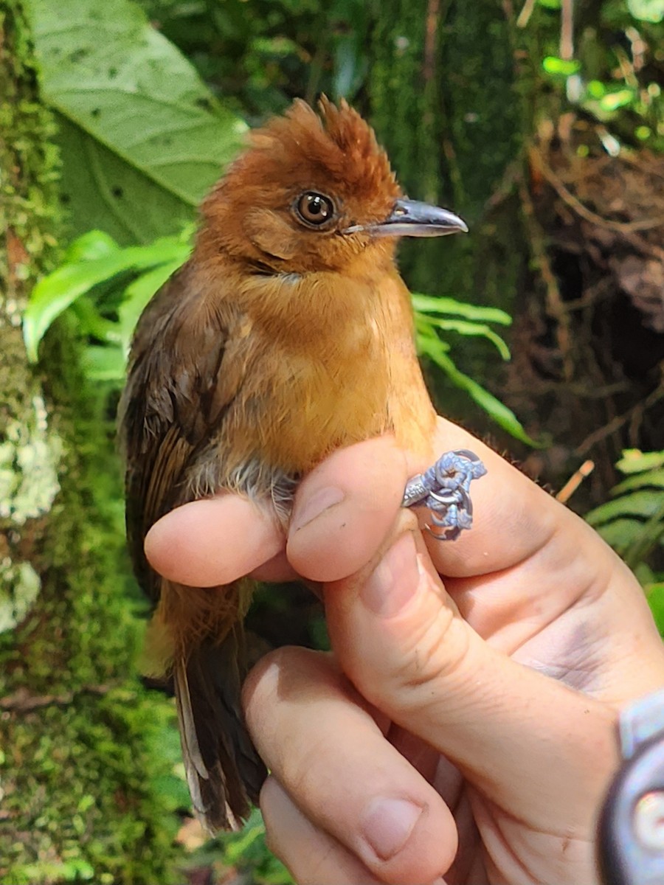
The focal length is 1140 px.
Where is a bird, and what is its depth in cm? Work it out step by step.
Location: (274, 394)
Edge pixels: (194, 808), (342, 102)
Apparent size = √((342 - 194)² + (808 - 102)²) = 721 px
Physical size ≈ 14.0 cm
Distance from the camera = focal length · physical size / apparent size = 1140 · 14.0 / 721 = 22.1 cm
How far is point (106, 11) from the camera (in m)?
0.303
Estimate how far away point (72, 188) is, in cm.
31.3
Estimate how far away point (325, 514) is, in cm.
19.6
